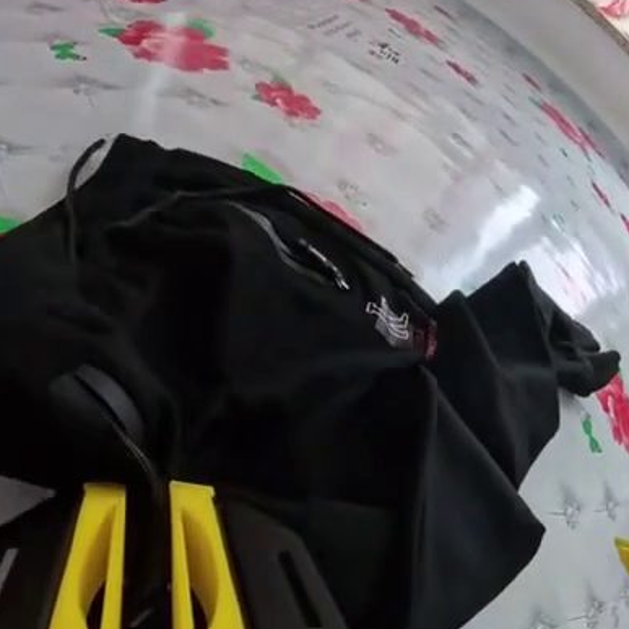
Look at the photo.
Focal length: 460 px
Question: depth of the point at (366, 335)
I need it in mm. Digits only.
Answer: 372

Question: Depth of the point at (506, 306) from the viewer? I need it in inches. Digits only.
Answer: 17.4

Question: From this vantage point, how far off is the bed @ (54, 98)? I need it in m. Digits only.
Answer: 0.400

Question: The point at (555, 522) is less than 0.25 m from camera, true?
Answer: No

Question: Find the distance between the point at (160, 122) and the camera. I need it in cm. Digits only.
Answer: 43.5

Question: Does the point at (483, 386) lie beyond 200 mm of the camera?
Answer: Yes

